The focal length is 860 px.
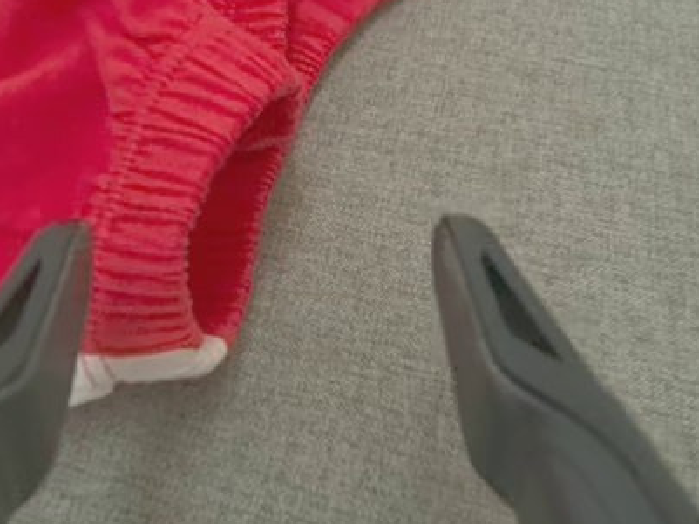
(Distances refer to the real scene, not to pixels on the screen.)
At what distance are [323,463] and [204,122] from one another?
62 millimetres

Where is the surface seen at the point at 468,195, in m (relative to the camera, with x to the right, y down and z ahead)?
(0.025, -0.014, 0.184)

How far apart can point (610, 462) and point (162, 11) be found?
99mm

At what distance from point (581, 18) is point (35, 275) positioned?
0.565ft

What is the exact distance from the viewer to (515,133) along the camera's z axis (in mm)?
196

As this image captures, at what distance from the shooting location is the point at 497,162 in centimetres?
19.0

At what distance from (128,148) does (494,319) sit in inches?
2.56

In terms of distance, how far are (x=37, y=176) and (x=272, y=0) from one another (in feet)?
0.221

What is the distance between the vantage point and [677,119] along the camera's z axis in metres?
0.202

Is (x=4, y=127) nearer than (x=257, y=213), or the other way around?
(x=4, y=127)

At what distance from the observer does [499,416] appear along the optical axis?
0.296ft

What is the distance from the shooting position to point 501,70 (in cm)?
21.0

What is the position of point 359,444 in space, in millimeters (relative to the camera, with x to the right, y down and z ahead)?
(2, 32, 150)

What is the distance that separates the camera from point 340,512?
0.144 metres

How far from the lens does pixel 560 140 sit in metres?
0.195

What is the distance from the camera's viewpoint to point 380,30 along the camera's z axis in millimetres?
217

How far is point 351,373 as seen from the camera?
0.518ft

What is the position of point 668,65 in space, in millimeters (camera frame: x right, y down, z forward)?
(79, -49, 214)
